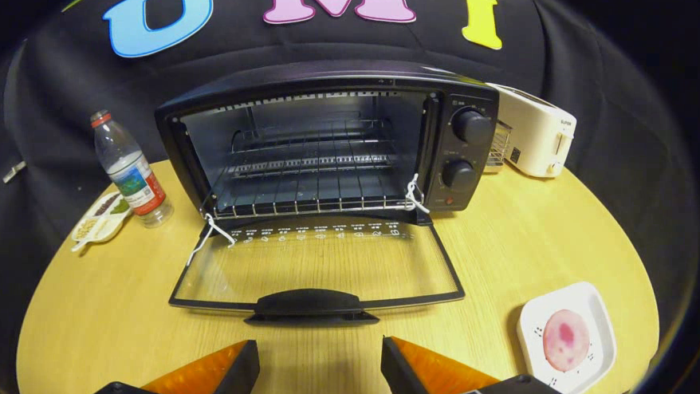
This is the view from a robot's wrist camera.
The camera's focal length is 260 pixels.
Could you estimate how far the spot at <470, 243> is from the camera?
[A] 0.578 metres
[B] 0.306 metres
B
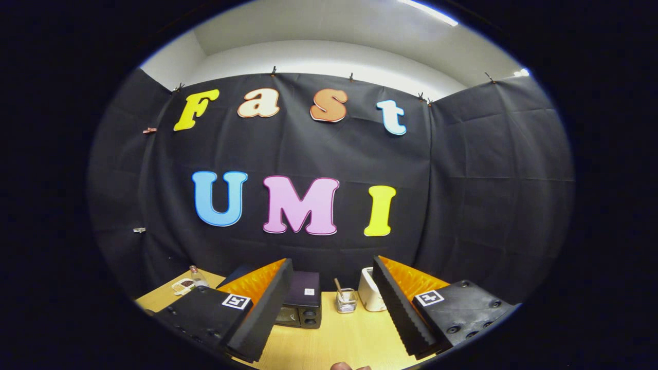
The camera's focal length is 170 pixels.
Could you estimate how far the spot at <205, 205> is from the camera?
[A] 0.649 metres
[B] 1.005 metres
A
